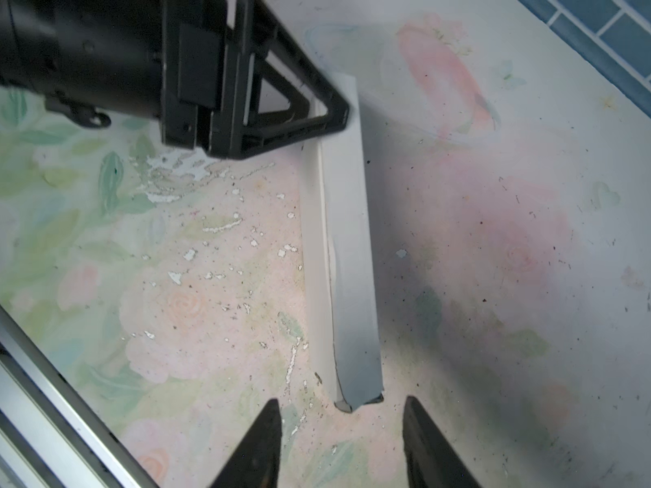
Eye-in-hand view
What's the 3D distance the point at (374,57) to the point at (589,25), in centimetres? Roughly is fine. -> about 33 centimetres
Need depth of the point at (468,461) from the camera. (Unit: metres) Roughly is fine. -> about 0.26 metres
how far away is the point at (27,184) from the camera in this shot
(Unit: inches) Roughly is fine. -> about 12 inches
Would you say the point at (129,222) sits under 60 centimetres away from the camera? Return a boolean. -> true
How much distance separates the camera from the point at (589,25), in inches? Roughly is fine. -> about 16 inches
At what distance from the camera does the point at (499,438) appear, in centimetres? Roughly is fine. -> about 27 centimetres
